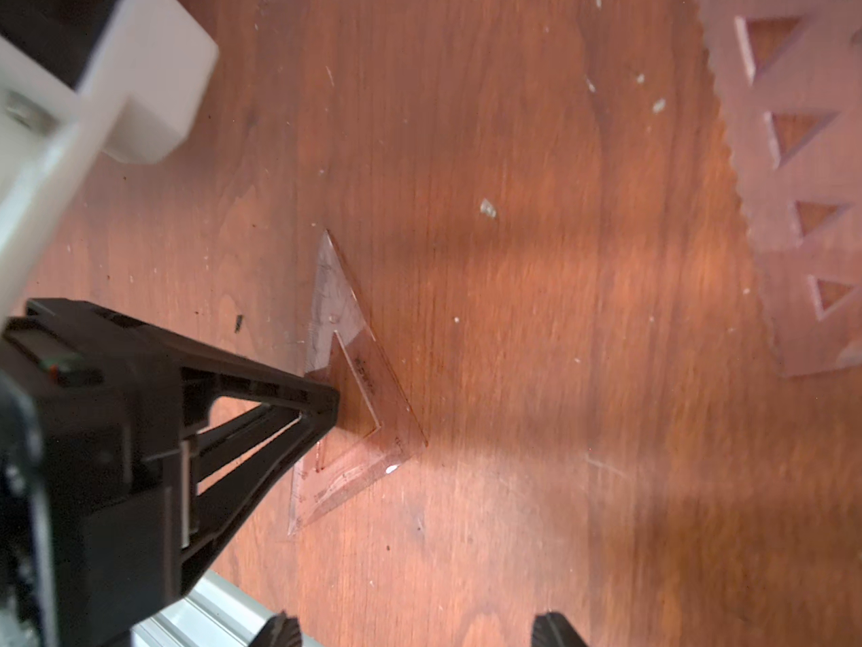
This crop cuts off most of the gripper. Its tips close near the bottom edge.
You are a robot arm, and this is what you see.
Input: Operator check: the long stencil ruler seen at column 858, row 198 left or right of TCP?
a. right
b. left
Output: a.
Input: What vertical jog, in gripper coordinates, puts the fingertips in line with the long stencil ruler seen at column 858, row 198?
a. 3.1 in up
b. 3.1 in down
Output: a.
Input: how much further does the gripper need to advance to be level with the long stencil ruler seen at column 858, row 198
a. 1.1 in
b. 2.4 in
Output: a.
